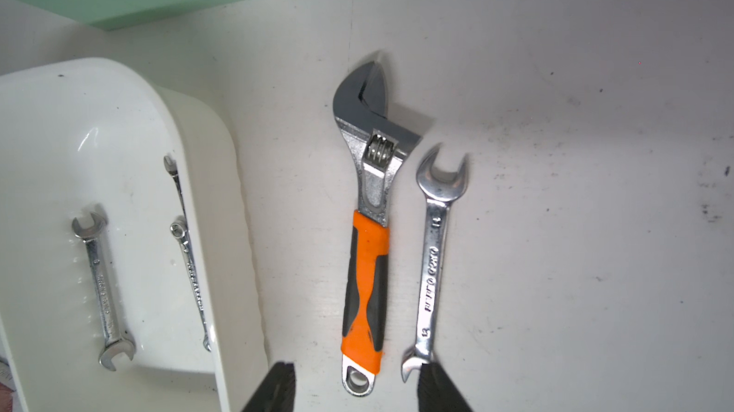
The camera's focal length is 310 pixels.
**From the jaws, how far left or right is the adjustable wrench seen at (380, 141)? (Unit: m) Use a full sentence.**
With respect to the gripper tips, the lateral displacement of the adjustable wrench seen at (380, 141) is 0.017 meters right.

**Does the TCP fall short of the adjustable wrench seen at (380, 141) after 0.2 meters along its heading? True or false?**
false

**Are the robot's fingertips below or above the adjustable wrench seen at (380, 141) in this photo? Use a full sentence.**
The robot's fingertips appear below the adjustable wrench seen at (380, 141) in the photo.

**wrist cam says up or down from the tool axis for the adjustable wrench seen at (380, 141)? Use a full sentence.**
To be aimed dead at the adjustable wrench seen at (380, 141), I should move in my camera view up.

